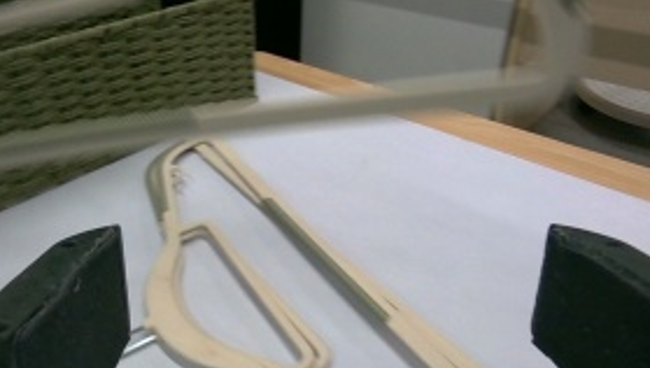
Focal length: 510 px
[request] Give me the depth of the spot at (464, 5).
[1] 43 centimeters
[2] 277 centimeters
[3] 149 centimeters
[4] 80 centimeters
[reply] [3] 149 centimeters
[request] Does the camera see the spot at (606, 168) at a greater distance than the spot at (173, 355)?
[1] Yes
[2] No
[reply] [1] Yes
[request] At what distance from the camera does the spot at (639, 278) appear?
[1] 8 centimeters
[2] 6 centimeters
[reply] [1] 8 centimeters
